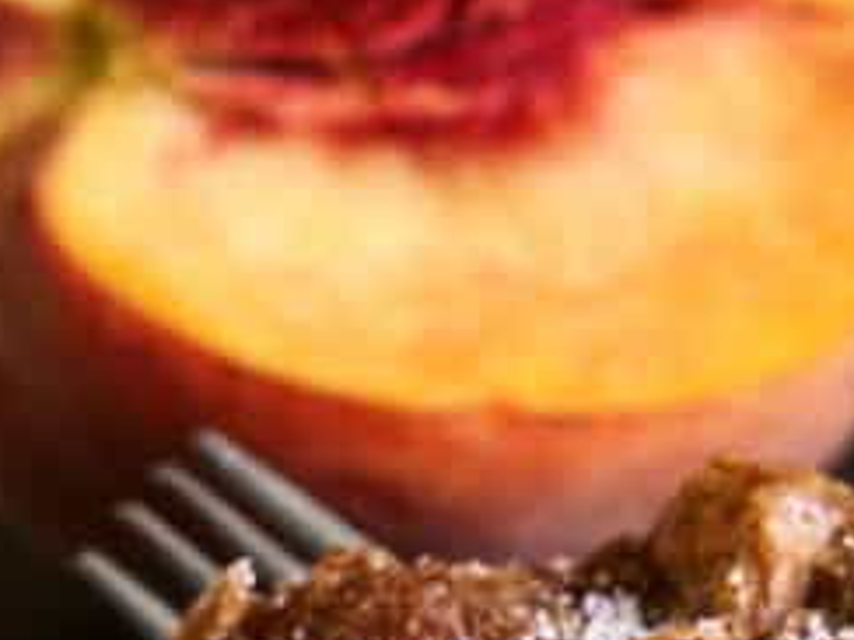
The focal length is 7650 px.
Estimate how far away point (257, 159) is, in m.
0.47
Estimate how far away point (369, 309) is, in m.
0.46
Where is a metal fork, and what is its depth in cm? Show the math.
Position in the image: (208, 533)
Endpoints: (78, 575), (313, 494)
Size in the image = √((313 - 78)² + (575 - 494)²) = 249 px
Actual size ≈ 1.4 cm
Depth = focal length · actual size / size in the image = 7650 · 1.4 / 249 = 43.0 cm
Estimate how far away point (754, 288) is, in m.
0.46
